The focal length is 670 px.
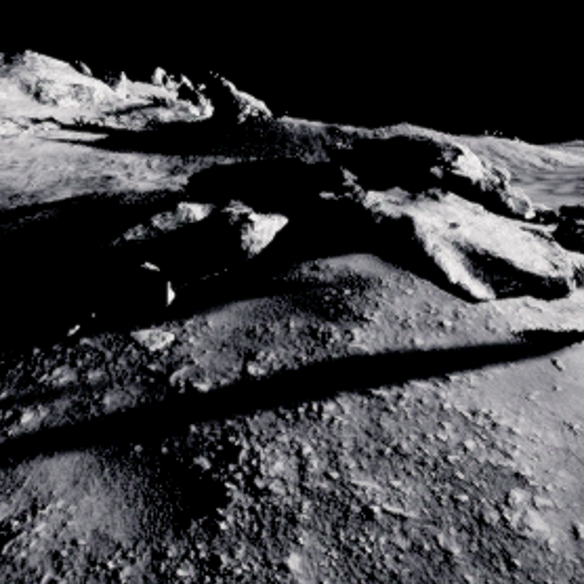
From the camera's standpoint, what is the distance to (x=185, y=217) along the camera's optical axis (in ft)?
18.1

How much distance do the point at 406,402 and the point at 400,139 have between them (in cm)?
341

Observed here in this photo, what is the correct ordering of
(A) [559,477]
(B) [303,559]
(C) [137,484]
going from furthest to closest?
1. (C) [137,484]
2. (A) [559,477]
3. (B) [303,559]

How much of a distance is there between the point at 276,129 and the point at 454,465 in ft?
120

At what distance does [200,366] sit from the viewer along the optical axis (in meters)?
4.50

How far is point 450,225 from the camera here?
3188 millimetres

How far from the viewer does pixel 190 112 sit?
53.4 metres

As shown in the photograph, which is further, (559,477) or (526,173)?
(526,173)

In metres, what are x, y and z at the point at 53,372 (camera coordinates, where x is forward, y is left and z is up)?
(4.60, 1.59, -0.54)

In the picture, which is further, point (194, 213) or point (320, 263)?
point (320, 263)

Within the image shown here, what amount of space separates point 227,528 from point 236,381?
4.12 ft

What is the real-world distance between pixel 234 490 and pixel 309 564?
617mm

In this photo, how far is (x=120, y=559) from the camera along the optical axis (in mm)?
3050

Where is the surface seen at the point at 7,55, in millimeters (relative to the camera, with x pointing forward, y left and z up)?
(61523, 25611, 21477)

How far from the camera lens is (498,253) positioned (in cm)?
319

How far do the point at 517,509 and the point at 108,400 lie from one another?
97.7 inches

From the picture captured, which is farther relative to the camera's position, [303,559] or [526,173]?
[526,173]

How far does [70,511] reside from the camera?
3.36 metres

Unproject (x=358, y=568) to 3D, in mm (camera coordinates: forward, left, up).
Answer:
(2871, -288, -1166)

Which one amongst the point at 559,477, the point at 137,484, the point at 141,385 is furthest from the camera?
the point at 141,385

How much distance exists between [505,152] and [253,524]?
3459cm

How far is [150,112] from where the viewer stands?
52.5m

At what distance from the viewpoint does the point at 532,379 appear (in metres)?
4.08
